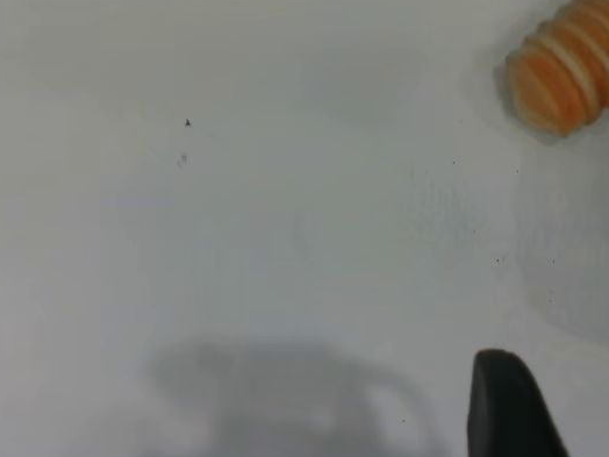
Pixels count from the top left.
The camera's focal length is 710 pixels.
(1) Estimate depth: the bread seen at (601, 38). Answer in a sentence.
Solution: From the viewpoint of this photo, the bread seen at (601, 38) is 38.0cm away.
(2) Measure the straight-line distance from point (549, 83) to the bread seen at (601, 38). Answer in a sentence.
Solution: The segment joining point (549, 83) and the bread seen at (601, 38) has a length of 3.6cm.
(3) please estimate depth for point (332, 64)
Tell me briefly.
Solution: The scene depth at point (332, 64) is 42.0cm.
